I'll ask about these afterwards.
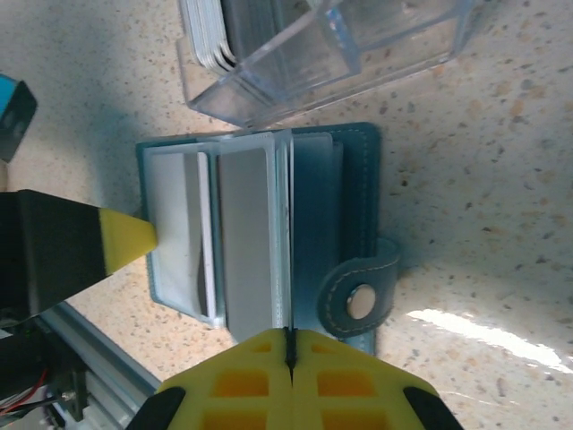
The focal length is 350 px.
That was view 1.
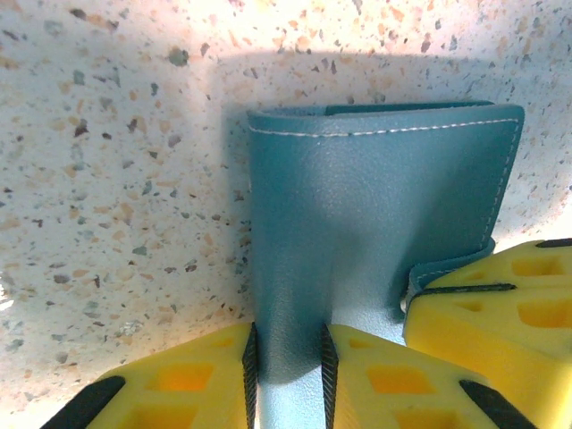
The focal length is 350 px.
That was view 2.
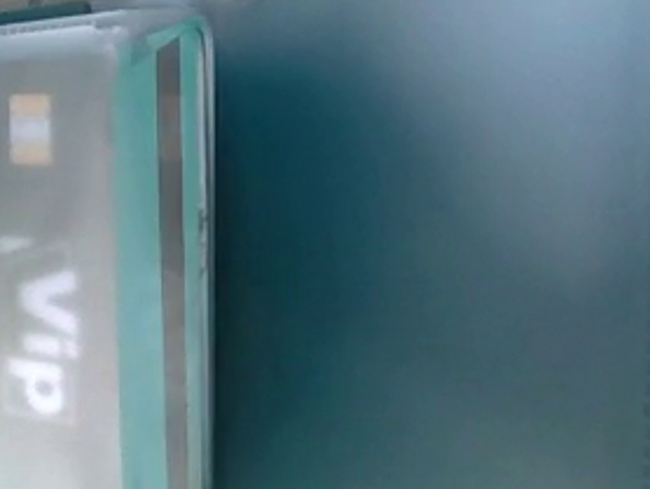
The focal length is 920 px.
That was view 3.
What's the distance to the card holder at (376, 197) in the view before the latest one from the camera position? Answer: Around 8.0 centimeters.
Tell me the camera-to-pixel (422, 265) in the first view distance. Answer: Around 12.4 centimeters.
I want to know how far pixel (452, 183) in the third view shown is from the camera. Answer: Around 11.1 centimeters.
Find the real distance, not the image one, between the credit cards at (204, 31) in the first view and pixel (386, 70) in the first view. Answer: Around 6.3 centimeters.
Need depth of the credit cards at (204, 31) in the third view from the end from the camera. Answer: Around 9.5 centimeters.
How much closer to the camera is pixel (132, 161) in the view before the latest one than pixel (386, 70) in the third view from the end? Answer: 5.1 centimeters.
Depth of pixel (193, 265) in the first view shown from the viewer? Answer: Around 18.4 centimeters.
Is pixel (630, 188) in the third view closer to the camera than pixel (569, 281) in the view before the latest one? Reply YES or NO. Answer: NO.
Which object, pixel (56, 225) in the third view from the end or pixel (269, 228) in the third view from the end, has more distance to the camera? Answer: Pixel (56, 225) in the third view from the end.
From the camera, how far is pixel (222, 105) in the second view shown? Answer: Around 7.4 centimeters.
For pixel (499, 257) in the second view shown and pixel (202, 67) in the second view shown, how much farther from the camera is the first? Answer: Around 2.4 centimeters.
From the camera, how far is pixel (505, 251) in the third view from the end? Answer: Around 10.7 centimeters.
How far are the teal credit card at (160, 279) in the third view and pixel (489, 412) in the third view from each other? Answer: Around 4.9 centimeters.
